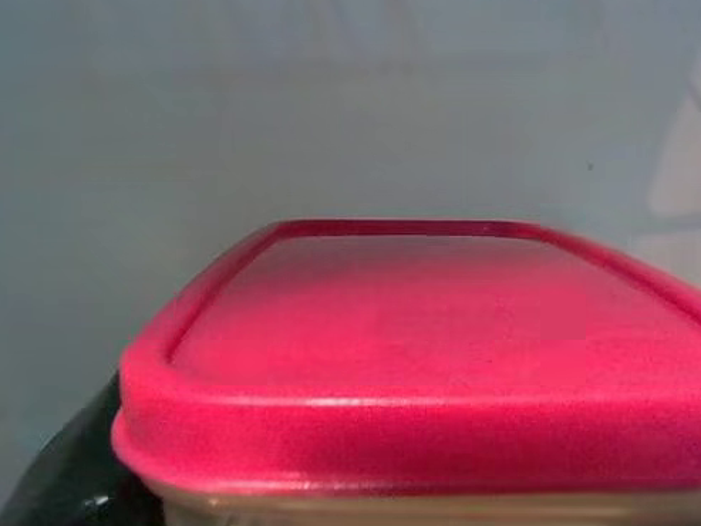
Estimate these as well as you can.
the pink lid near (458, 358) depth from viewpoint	5.9 cm
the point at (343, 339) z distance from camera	6.1 cm
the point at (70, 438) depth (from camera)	6.4 cm
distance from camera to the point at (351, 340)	6.1 cm
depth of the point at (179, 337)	6.6 cm
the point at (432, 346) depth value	6.0 cm
